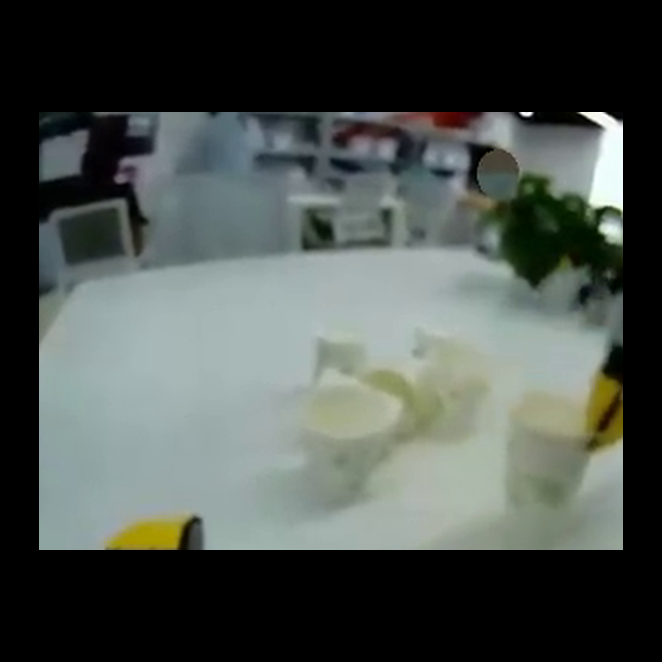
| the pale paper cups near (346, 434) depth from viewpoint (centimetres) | 27.8 |
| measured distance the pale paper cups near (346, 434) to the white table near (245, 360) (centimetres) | 30.5 |
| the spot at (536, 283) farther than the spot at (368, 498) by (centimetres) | 45.5 |
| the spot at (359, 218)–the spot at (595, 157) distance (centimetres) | 433.3 |
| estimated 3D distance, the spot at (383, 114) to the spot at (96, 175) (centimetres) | 417.4 |
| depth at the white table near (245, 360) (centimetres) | 55.1 |
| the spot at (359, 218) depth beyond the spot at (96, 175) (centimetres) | 77.4 |
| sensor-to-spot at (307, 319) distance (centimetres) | 69.6 |
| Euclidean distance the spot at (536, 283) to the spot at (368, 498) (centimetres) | 66.7 |
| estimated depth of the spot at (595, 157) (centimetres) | 450.5 |
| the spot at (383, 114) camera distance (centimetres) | 502.2 |
